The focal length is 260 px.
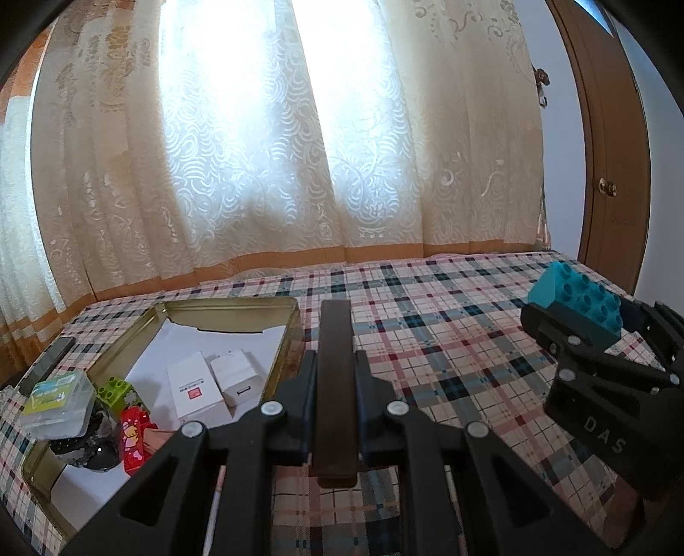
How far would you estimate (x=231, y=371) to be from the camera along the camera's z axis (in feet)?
0.67

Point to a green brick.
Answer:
[114,387]

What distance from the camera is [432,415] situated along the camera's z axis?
17.8 cm

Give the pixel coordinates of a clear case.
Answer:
[56, 400]

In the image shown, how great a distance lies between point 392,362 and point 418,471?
195 mm

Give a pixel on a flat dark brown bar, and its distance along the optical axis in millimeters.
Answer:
(336, 385), 97 millimeters

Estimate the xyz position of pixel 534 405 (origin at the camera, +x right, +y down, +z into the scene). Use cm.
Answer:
(17.1, 9.7, 15.9)

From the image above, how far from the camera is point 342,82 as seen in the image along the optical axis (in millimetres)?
310

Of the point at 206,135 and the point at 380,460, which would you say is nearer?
the point at 380,460

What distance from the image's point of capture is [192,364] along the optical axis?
207mm

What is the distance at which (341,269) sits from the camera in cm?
45.0

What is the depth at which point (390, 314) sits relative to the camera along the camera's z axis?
12.39 inches

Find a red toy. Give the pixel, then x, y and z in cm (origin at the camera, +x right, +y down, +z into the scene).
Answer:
[134,439], at (-14.1, 10.3, 12.1)

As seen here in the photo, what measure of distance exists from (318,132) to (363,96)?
9.5 cm

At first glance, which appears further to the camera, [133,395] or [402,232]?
[402,232]

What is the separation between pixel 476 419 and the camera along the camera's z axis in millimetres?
165

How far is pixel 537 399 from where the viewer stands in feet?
0.54

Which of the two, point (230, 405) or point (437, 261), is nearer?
point (230, 405)

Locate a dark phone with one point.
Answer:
[47, 364]

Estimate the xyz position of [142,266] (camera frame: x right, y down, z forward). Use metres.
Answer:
(-0.389, -0.052, 0.424)

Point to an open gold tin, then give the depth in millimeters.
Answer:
[295, 319], 236 millimeters

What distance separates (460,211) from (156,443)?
53.7 cm

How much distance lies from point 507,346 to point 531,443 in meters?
0.12
